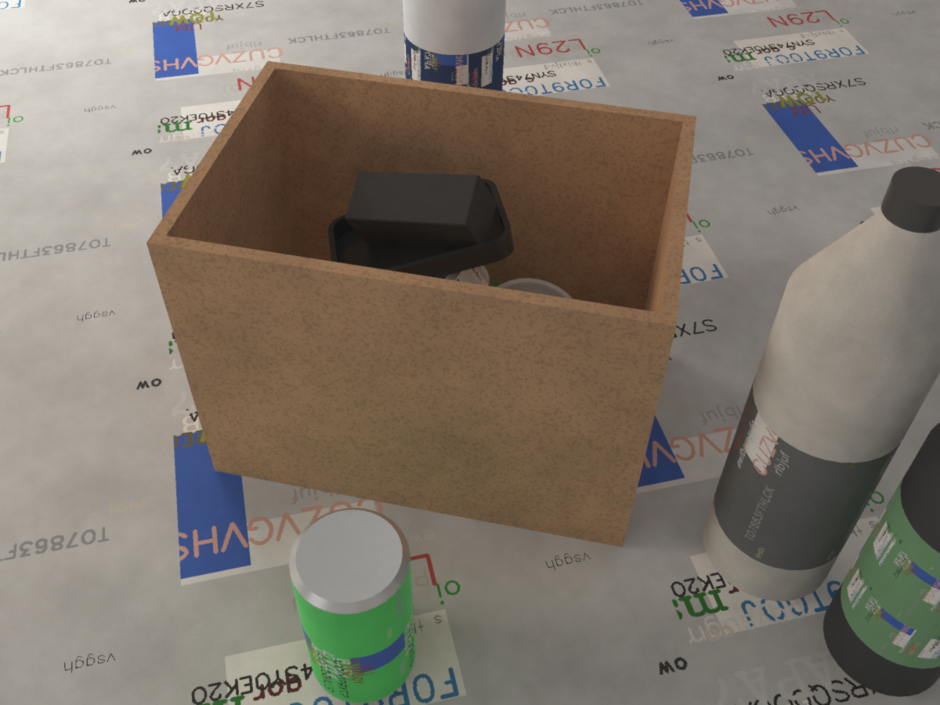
[request] Which is closer to the camera if you compare pixel (407, 502) and the bottle at pixel (832, 396)?
[reply] The bottle at pixel (832, 396)
[request] Can you tell how far the can at pixel (356, 603) is from the camera (m)?
[reply] Roughly 0.514 meters
[request] Depth-wise, which is further back, pixel (805, 124) or pixel (197, 400)?
[reply] Pixel (805, 124)
[request] What is the depth value of pixel (315, 616) (m)?
[reply] Roughly 0.526 meters
[request] Nearer to camera: pixel (681, 175), or pixel (923, 9)?
[reply] Pixel (681, 175)
[request] How far is pixel (388, 69) from me, looking through this camera (m)?
[reply] Roughly 1.093 meters
